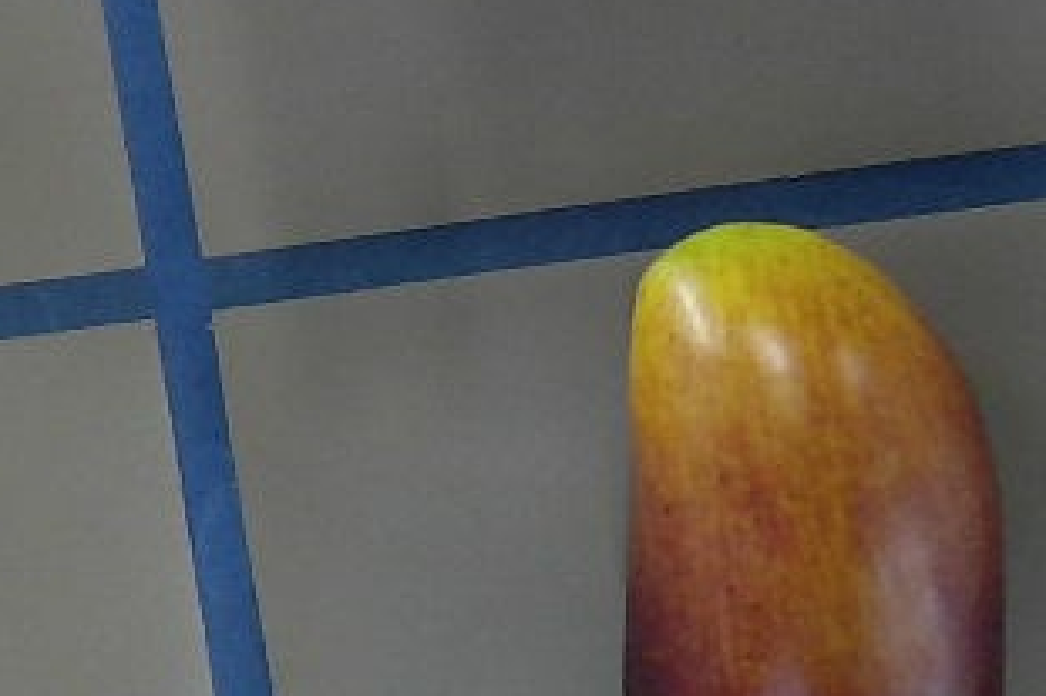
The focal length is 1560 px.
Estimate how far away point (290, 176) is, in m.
0.276
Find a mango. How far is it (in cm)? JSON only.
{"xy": [812, 677], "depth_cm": 22.4}
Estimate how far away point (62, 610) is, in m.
0.285
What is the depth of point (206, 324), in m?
0.279
